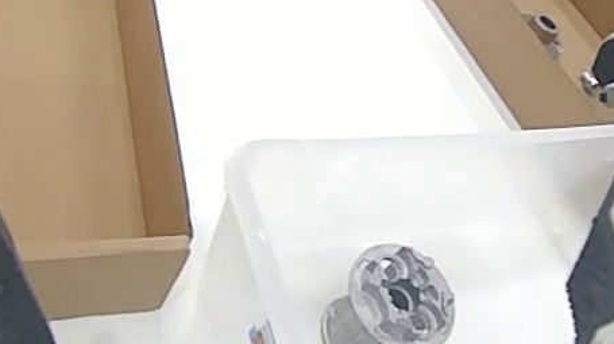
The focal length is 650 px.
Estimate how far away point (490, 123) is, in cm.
51.7
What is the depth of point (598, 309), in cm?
9.9
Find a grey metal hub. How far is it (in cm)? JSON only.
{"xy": [396, 305], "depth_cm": 32.9}
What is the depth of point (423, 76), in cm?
52.5
